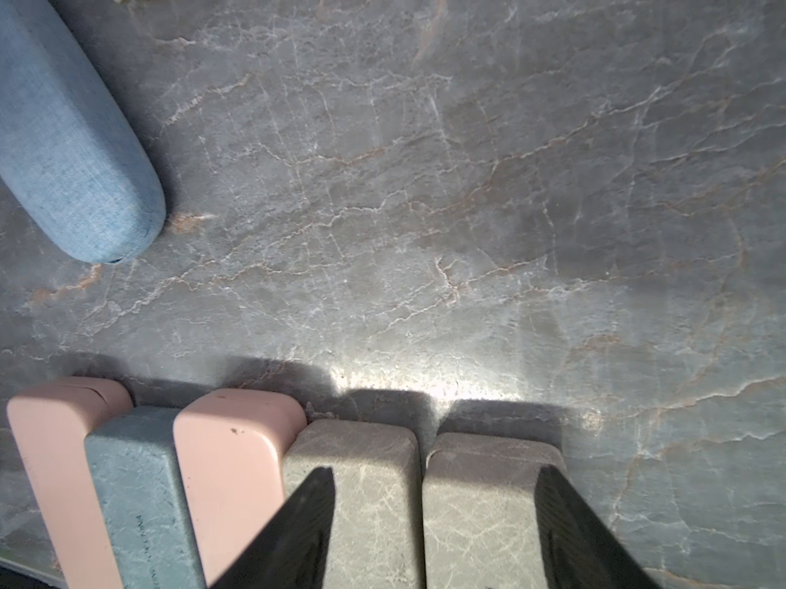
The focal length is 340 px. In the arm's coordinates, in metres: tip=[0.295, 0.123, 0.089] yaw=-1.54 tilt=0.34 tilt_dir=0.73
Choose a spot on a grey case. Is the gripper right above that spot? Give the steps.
Grey case: pixel (376, 566)
Going straight down, the gripper lands at: (466, 372)
Gap right in the image: about -0.039 m
Gap up in the image: about -0.086 m
Image right, in the arm's axes = (cos(yaw), sin(yaw)) = (cos(-1.54), sin(-1.54)) = (0.031, -1.000)
Image up, in the arm's axes = (-sin(yaw), cos(yaw)) = (1.000, 0.031)
Move = gap right * image right + gap up * image up = -0.039 * (0.031, -1.000) + (-0.086) * (1.000, 0.031) = (-0.087, 0.036) m
Target = tip + move = (0.295, 0.123) + (-0.087, 0.036) = (0.208, 0.159) m
Distance to move = sqrt((-0.087)^2 + 0.036^2) = 0.094 m
Lined up (within 0.02 m)? 0.094 >= 0.02, so no
